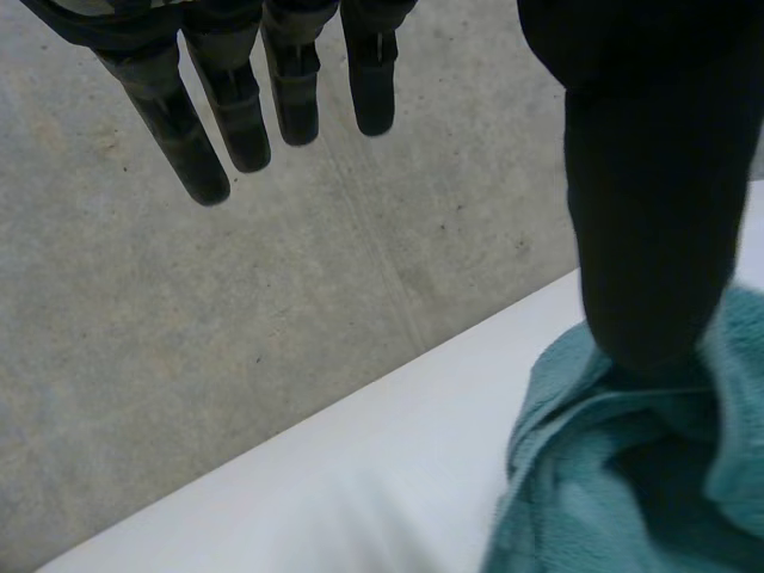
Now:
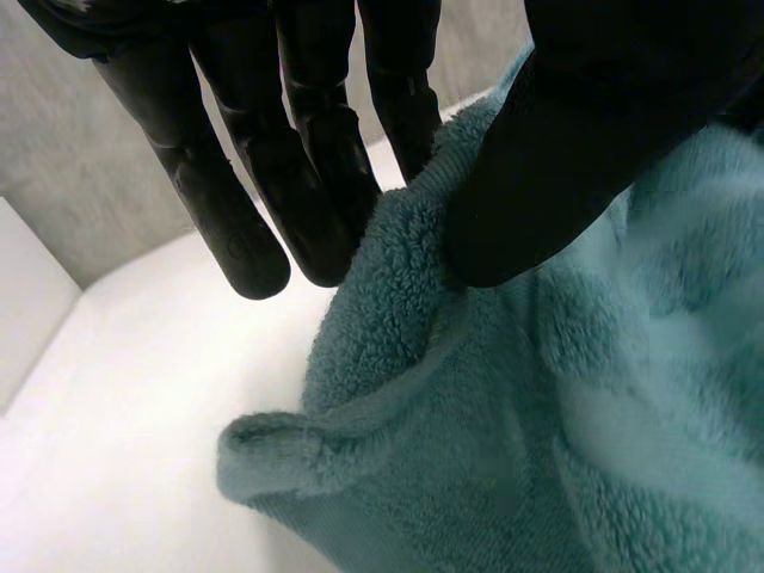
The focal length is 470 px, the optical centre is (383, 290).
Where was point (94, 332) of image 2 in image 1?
out of view
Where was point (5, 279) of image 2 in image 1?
out of view
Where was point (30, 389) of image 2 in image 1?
out of view
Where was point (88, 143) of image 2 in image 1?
[41, 427]
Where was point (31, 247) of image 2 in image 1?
out of view
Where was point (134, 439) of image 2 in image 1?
out of view
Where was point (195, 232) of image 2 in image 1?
[146, 510]
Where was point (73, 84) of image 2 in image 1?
[35, 371]
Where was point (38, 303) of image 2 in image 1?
out of view
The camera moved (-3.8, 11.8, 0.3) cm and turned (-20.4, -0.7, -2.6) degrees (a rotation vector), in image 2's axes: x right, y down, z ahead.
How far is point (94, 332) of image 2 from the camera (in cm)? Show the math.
Same point in image 1: out of view, so can't triangulate
Estimated depth ≈ 45.0 cm
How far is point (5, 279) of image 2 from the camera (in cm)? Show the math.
Same point in image 1: out of view, so can't triangulate
Estimated depth ≈ 46.8 cm
